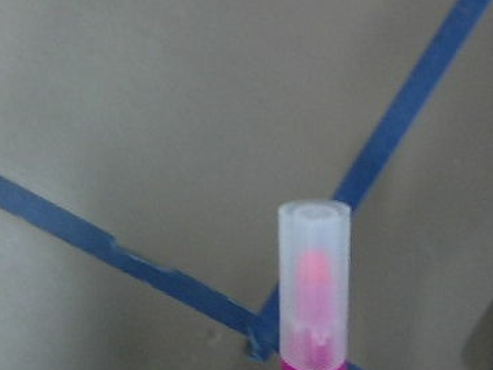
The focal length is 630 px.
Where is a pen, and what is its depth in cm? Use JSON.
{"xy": [315, 226], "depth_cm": 13.9}
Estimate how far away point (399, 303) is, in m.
0.232
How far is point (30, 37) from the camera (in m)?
0.209
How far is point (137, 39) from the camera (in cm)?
21.1
